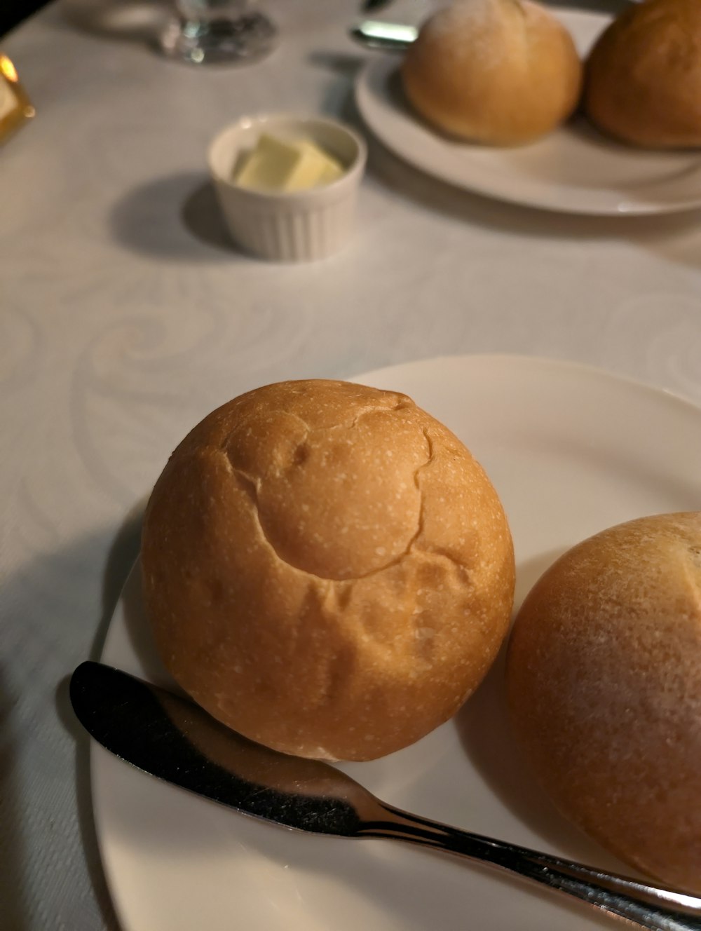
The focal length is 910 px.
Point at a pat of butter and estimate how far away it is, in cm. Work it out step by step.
Pixel: (287, 166)
Edge pixels: (236, 166), (342, 166)
Apparent size = 342 - 236 = 106 px
Physical size: about 4.0 cm
Distance = focal length * physical size / apparent size = 910 * 4.0 / 106 = 34.3 cm
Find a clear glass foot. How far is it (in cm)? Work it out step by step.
Pixel: (218, 36)
Edge pixels: (160, 36), (275, 36)
Apparent size = 275 - 160 = 115 px
Physical size: about 5.9 cm
Distance = focal length * physical size / apparent size = 910 * 5.9 / 115 = 46.7 cm
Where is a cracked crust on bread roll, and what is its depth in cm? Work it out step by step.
Pixel: (326, 570)
Edge pixels: (223, 408), (432, 729)
Apparent size = sqrt((432 - 223)^2 + (729 - 408)^2) = 383 px
Physical size: about 9.3 cm
Distance = focal length * physical size / apparent size = 910 * 9.3 / 383 = 22.1 cm
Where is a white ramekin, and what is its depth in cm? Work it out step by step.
Pixel: (284, 210)
Edge pixels: (212, 144), (351, 231)
Apparent size = sqrt((351 - 212)^2 + (231 - 144)^2) = 164 px
Physical size: about 6.4 cm
Distance = focal length * physical size / apparent size = 910 * 6.4 / 164 = 35.5 cm
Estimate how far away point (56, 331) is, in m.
0.336
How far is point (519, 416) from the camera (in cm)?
28.3
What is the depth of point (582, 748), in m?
0.214
